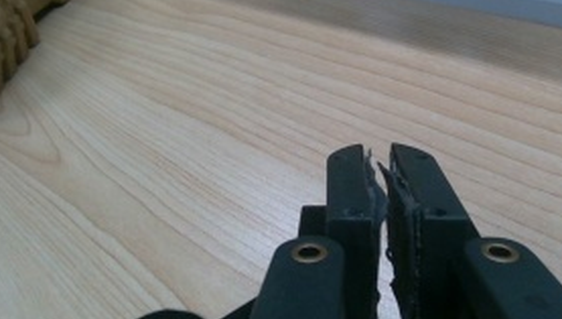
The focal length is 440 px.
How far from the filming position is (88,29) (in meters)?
0.329

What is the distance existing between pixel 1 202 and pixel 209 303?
13.3 cm

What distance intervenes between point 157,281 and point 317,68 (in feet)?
0.412

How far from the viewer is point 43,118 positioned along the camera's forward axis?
0.267 m

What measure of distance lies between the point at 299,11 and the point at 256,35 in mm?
31

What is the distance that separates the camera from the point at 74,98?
0.898 ft

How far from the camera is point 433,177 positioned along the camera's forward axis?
8.6 cm

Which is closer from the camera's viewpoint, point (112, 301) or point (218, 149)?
point (112, 301)

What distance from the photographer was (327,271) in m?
0.066

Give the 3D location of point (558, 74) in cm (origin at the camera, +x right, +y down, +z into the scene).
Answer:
(12.1, -3.7, 17.7)

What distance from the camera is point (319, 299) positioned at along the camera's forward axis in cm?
6.0

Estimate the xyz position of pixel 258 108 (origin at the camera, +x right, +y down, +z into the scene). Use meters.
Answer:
(-0.010, -0.025, 0.220)

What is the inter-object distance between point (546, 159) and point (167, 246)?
0.149 m

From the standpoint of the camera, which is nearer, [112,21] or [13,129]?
[13,129]

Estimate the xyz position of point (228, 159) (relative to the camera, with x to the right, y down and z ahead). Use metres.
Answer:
(-0.023, 0.000, 0.203)

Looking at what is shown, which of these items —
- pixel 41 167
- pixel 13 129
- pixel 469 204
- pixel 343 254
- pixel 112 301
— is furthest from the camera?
pixel 13 129

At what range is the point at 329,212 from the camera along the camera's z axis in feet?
0.256

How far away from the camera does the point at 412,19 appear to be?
0.759 ft

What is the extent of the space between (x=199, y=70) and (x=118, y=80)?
0.052 metres

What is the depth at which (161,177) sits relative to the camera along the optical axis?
0.207 meters

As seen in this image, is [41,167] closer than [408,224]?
No

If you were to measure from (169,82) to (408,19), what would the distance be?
13.7 cm

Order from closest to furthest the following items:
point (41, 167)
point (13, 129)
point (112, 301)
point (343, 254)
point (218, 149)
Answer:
point (343, 254) < point (112, 301) < point (218, 149) < point (41, 167) < point (13, 129)
